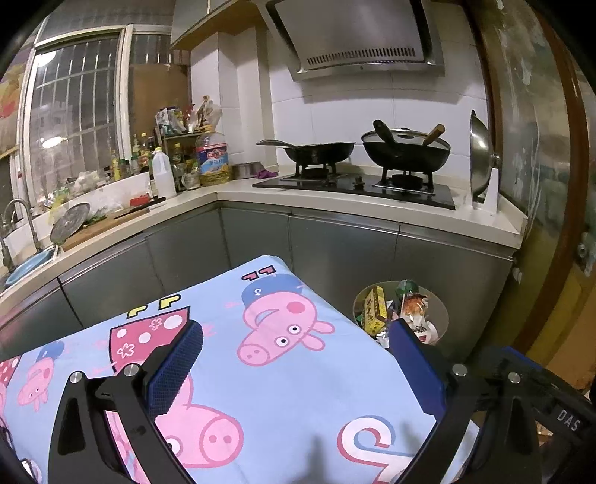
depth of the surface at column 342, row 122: 101.5 centimeters
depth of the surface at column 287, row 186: 82.8 centimeters
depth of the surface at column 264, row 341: 35.7 centimeters
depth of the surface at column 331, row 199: 65.8 centimeters
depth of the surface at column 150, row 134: 107.0 centimeters
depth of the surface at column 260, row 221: 88.2 centimeters
